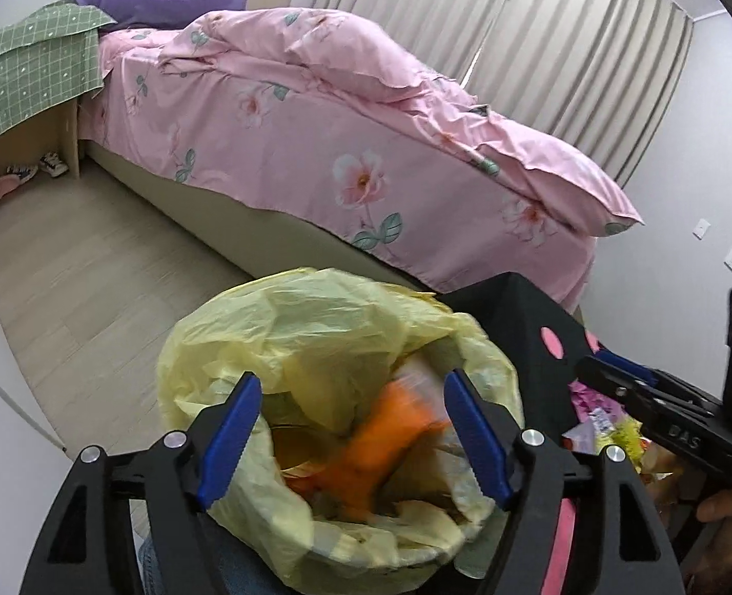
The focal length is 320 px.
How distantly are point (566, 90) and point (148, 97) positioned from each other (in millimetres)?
2327

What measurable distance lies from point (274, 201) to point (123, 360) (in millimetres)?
520

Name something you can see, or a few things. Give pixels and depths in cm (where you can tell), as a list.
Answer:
- pink floral cover (303, 124): 54.9 cm
- yellow trash bag (313, 341): 19.1 cm
- green checked cloth (31, 79)
- orange bag (379, 448): 19.9 cm

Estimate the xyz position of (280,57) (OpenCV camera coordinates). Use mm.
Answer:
(-166, -486, 485)

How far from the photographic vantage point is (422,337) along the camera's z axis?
23.9cm

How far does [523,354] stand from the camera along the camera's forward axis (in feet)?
0.92

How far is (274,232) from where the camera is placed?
712 mm

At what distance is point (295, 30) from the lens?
44.3cm

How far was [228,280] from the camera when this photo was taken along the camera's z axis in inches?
33.22

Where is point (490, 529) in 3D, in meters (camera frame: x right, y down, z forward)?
(0.087, 0.158, 0.160)

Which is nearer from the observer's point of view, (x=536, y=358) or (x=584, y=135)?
(x=536, y=358)

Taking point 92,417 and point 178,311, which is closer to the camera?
point 92,417

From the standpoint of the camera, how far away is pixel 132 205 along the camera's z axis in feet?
2.92

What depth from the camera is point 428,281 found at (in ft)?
2.05

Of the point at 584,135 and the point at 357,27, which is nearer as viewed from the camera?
the point at 357,27

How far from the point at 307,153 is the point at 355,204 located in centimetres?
14.4

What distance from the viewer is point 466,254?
1.848 ft

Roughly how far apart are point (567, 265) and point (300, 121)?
1.900ft
